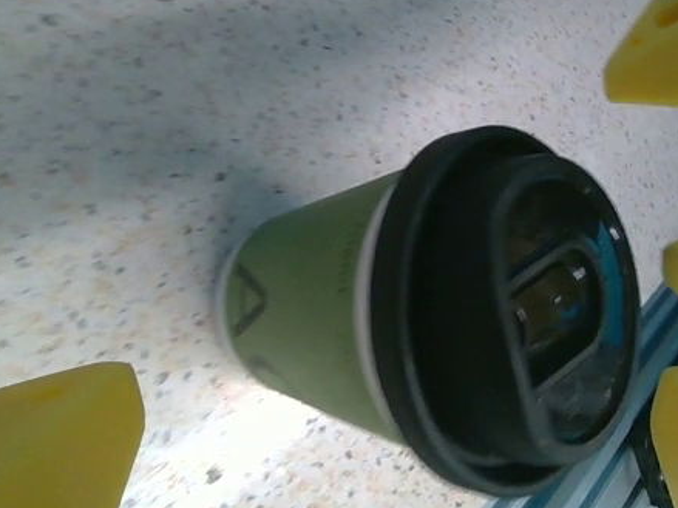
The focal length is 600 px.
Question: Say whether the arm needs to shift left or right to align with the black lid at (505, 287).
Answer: right

